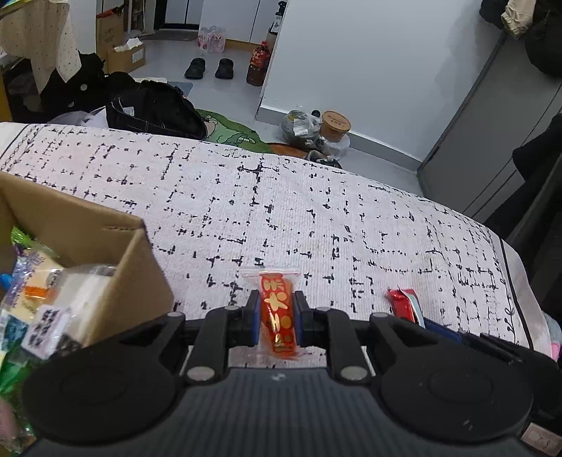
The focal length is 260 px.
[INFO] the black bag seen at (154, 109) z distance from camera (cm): 77
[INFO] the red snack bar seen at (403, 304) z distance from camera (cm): 20
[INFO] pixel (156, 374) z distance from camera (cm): 5
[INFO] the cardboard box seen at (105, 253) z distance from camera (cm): 13
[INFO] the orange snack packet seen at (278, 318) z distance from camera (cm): 14
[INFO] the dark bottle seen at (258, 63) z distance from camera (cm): 127
